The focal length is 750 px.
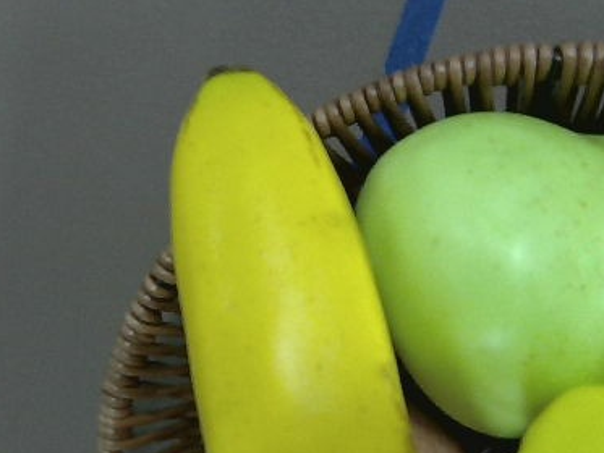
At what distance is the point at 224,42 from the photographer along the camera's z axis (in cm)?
22.5

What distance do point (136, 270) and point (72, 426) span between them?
0.063 m

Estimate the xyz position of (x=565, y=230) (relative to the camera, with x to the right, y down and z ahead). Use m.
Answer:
(0.052, 0.001, 0.149)

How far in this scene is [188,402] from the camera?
217 millimetres

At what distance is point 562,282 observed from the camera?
0.482 feet

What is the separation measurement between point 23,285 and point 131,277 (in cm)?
3.8

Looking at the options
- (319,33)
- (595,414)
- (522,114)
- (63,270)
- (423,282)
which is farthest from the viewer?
(63,270)

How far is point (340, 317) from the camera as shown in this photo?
13.7 centimetres

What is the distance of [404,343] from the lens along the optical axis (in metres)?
0.159

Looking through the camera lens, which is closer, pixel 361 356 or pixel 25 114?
pixel 361 356

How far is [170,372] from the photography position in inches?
8.25

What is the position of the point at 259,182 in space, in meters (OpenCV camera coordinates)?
(-0.008, -0.009, 0.146)

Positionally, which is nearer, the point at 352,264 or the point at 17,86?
the point at 352,264

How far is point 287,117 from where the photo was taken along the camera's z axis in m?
0.158

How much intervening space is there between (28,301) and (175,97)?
0.284 ft

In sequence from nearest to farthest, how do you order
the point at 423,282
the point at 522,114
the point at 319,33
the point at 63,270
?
1. the point at 423,282
2. the point at 522,114
3. the point at 319,33
4. the point at 63,270

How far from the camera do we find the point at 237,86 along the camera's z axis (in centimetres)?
16.1

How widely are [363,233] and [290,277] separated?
3.0cm

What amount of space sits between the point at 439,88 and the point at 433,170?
0.032m

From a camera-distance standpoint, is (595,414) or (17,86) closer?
(595,414)

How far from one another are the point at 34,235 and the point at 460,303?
154 mm

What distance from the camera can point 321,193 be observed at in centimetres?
15.0

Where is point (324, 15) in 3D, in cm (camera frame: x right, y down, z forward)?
(0.7, -6.2, 22.0)
